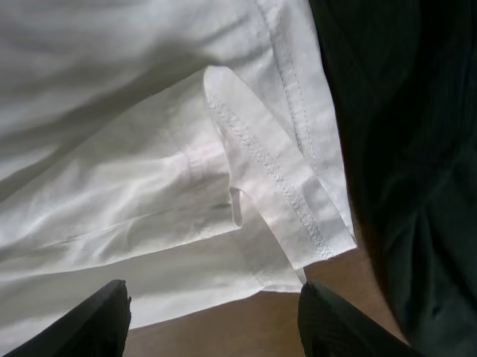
The white cloth seen at (63, 198) is fixed in place; which horizontal direction should the dark grey garment seen at (429, 59) be shifted to reach it? Format: JSON
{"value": "left"}
Ignoring horizontal offset, is the dark grey garment seen at (429, 59) down or up from the white cloth seen at (63, 198) in the frame? Format: JSON
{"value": "up"}
